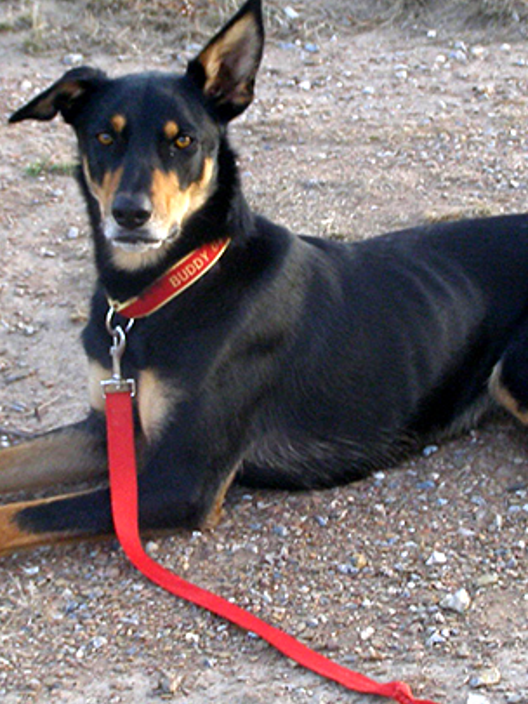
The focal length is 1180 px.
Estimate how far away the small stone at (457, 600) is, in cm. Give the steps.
Edge pixels: (440, 601), (471, 600)
Actual size ≈ 9.8 cm
Size in pixels = √((471 − 440)² + (601 − 600)²) = 31 px
Depth = focal length × actual size ÷ size in pixels = 1180 × 9.8 ÷ 31 = 373.0 cm
